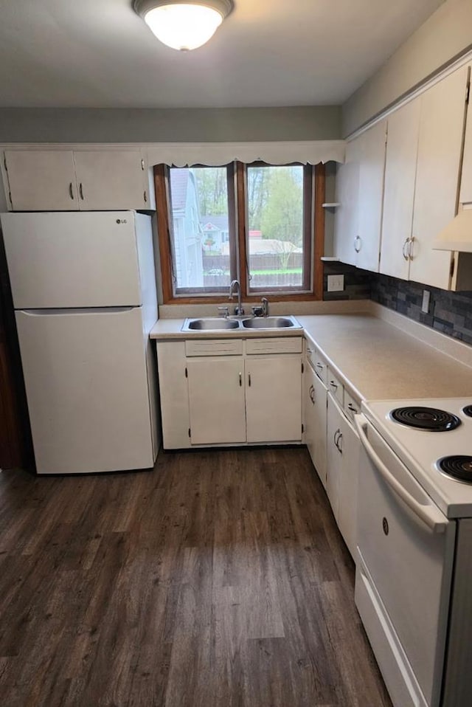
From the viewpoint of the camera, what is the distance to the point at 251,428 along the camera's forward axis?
3242 millimetres

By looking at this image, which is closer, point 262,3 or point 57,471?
point 262,3

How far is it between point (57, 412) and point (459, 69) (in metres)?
2.74

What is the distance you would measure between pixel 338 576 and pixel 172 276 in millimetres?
2359

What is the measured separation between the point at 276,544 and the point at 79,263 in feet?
6.36

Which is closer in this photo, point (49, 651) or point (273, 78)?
point (49, 651)

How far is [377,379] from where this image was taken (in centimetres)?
201

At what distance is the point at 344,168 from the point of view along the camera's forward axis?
3191mm

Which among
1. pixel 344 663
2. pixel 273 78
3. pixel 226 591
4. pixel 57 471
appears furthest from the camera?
pixel 57 471

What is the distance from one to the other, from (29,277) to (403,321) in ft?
7.60

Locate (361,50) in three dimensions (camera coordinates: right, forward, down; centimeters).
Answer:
(61, 220, -146)

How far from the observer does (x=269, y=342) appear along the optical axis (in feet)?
10.1

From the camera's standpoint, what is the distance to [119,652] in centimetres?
176

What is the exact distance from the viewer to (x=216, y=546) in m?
2.34

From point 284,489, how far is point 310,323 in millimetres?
1158

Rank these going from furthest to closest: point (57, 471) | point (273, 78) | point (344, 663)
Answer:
point (57, 471) → point (273, 78) → point (344, 663)

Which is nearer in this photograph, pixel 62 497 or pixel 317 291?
pixel 62 497

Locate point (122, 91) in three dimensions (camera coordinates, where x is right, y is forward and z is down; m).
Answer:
(-0.68, 2.72, -1.56)

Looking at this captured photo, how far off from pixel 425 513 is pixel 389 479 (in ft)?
0.69

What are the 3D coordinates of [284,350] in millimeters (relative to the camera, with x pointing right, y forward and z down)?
(329, 3107, -18)

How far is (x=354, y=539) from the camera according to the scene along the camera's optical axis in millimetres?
1998

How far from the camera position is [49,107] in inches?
119

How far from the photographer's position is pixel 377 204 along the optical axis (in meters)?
2.54
